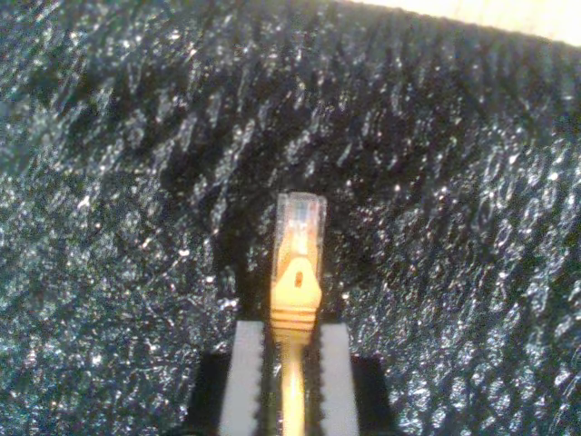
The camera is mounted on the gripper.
Could you check which is nearer to the camera, the black foam mat near x=137, y=182 or point x=165, y=415?
The black foam mat near x=137, y=182.
Need depth of point x=182, y=265 from the camera.
5.8 inches.
How distant is the black foam mat near x=137, y=182 from point x=511, y=375?
4.9 inches.
